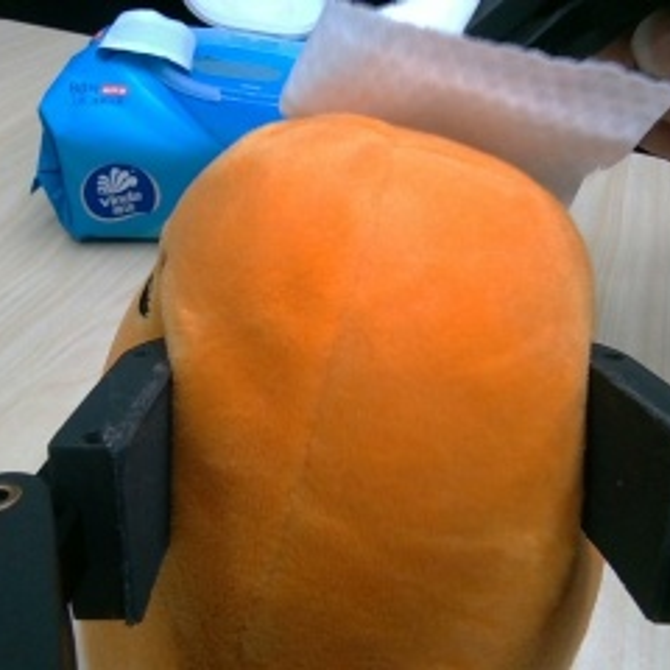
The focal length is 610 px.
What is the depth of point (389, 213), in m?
0.08
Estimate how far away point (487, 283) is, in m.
0.08
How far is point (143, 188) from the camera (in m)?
0.28
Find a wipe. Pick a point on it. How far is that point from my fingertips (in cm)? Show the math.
Where the fingertips would meet: pixel (370, 370), depth ≈ 11.2 cm
Wipe: pixel (559, 115), depth ≈ 10.7 cm
Forward = object depth − fingertip depth = 10.7 − 11.2 = -0.5 cm
Right of the fingertips ≈ 3.3 cm
Down from the fingertips ≈ -4.5 cm
Straight-line distance = √(forward² + right² + down²) = √((-0.5)² + 3.3² + (-4.5)²) = 5.6 cm
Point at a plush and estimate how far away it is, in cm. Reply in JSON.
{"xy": [367, 300], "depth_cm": 7.6}
